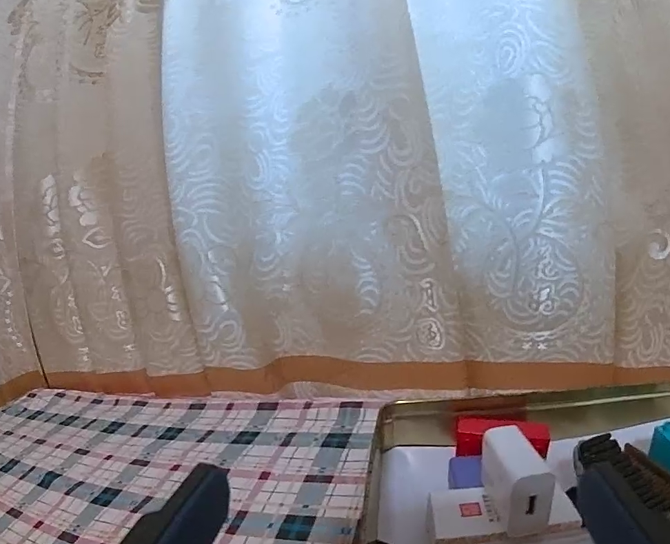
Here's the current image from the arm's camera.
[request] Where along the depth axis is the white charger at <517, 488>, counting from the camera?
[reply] ~0.153 m
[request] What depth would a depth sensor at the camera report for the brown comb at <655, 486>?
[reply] ~0.156 m
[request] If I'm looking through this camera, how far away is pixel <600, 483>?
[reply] ~0.074 m
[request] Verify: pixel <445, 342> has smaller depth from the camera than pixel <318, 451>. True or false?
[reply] false
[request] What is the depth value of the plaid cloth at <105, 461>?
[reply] ~0.320 m
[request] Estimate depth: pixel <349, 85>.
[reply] ~0.349 m
